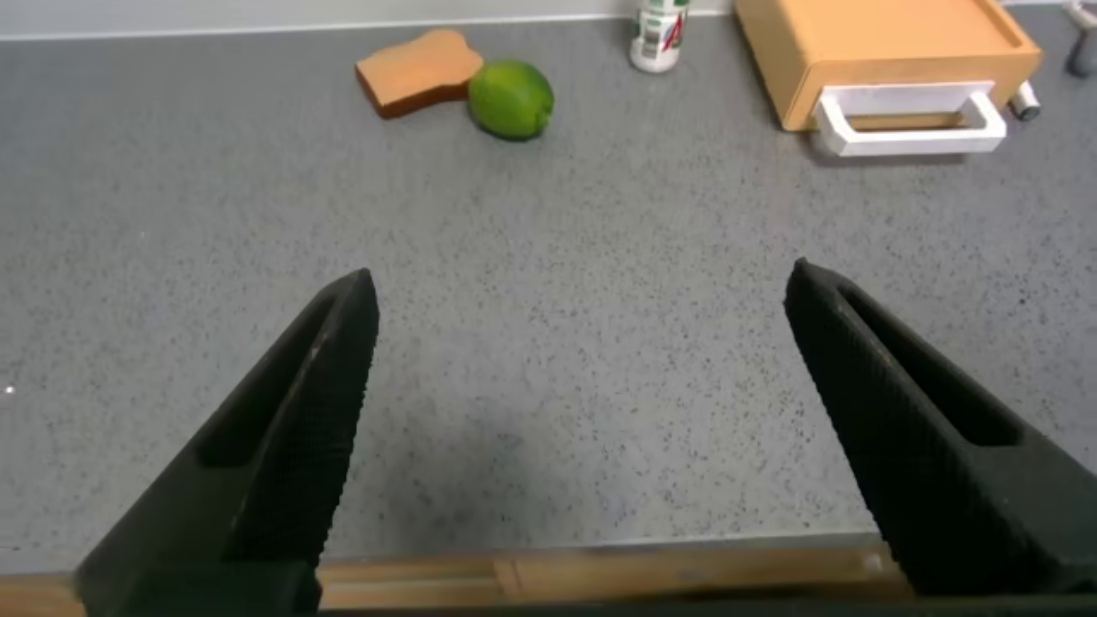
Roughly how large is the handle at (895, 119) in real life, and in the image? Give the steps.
Real size: about 15.3 cm
Endpoints: (816, 121), (1000, 117)
Size in the image = sqrt((1000 - 816)^2 + (121 - 117)^2) = 184 px
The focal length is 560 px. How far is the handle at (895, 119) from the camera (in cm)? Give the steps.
Distance from the camera = focal length * real size / size in the image = 560 * 15.3 / 184 = 46.6 cm
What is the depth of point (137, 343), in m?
0.409
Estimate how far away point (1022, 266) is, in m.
0.437
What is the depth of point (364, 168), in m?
0.503
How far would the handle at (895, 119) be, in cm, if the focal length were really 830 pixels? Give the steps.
Distance from the camera = focal length * real size / size in the image = 830 * 15.3 / 184 = 69.0 cm
